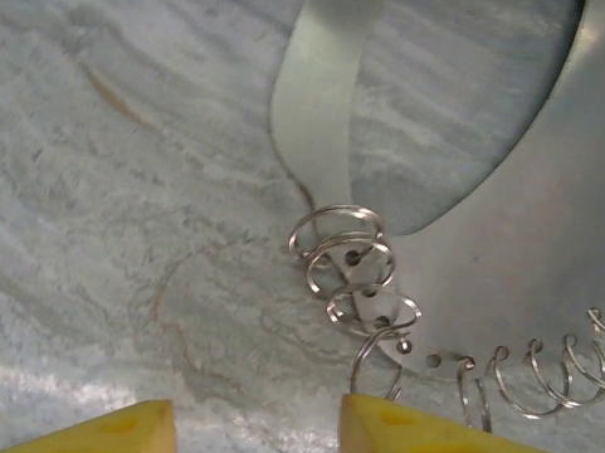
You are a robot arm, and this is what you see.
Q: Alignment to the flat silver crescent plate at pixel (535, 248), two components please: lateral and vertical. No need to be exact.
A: Right by 78 mm; up by 10 mm
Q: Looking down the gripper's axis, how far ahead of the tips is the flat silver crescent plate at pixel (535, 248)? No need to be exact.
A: About 53 mm
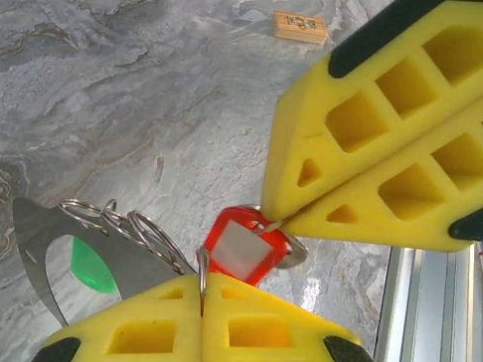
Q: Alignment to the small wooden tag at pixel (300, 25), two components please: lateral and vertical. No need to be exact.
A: Right by 114 mm; up by 11 mm
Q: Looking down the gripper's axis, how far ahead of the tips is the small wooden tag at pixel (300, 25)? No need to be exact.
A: About 387 mm
